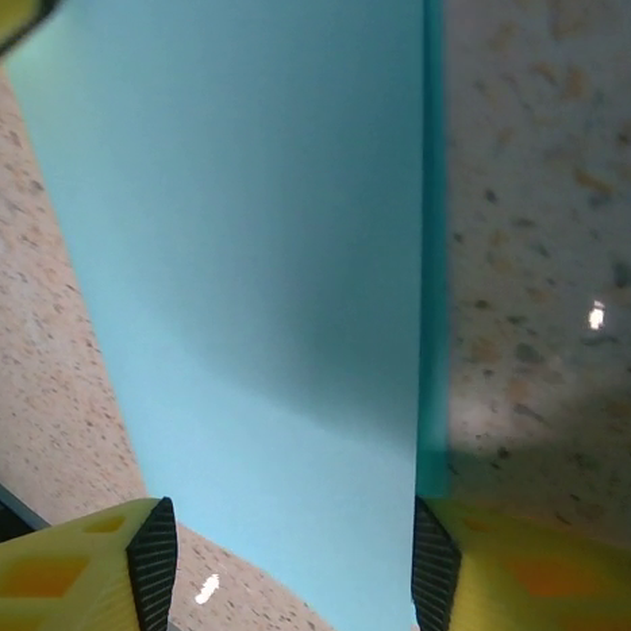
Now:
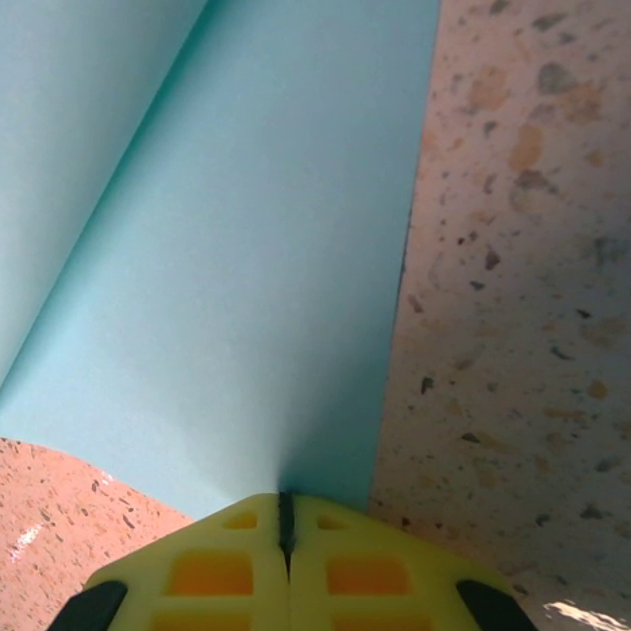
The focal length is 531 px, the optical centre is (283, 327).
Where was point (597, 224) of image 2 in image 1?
[575, 445]
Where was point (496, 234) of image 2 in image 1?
[503, 437]
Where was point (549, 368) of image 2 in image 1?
[556, 526]
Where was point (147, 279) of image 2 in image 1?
[256, 418]
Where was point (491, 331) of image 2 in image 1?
[510, 496]
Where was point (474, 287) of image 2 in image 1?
[494, 466]
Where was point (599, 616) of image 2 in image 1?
out of view
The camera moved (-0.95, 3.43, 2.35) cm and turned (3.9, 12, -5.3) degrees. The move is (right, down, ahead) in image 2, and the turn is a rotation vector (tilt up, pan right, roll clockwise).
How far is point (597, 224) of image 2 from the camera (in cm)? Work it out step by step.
Match in image 1: (575, 445)
Lens distortion: small
Without the rotation = (575, 445) rotated by (-3.9, -12, 5.3) degrees = (435, 492)
Shift in y = 492 − 224 = 268 px
Pixels from centre = 492 − 327 = 165 px
Depth = (focal length × move down − pixels from centre × move ahead) / shift = (531 × 3.43 − 165 × 2.35) / 268 = (1821.33 − 387.75) / 268 = 1433.58 / 268 = 5.3 cm
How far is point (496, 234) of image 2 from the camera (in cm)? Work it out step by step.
Match in image 1: (503, 437)
Lens distortion: small
Without the rotation = (503, 437) rotated by (-3.9, -12, 5.3) degrees = (372, 482)
Shift in y = 482 − 234 = 248 px
Pixels from centre = 482 − 327 = 155 px
Depth = (focal length × move down − pixels from centre × move ahead) / shift = (531 × 3.43 − 155 × 2.35) / 248 = (1821.33 − 364.25) / 248 = 1457.08 / 248 = 5.9 cm
